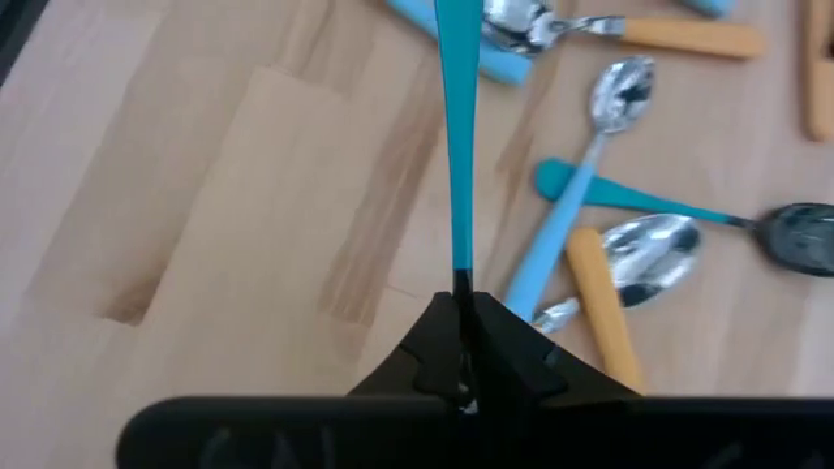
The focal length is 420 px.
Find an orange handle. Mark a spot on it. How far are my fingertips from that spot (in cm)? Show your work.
Where the fingertips would meet: at (461, 308), depth ≈ 10.9 cm
Orange handle: at (587, 254), depth ≈ 20.7 cm
Forward = object depth - fingertip depth = 20.7 - 10.9 = 9.8 cm
Right of the fingertips ≈ 7.1 cm
Down from the fingertips ≈ -0.9 cm
Total distance = √(forward² + right² + down²) = √(9.8² + 7.1² + (-0.9)²) = 12.1 cm
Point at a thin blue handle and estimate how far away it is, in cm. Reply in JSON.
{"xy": [504, 65], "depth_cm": 21.1}
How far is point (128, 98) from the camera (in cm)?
18.7
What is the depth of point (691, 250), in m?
0.207
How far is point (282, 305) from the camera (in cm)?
19.0
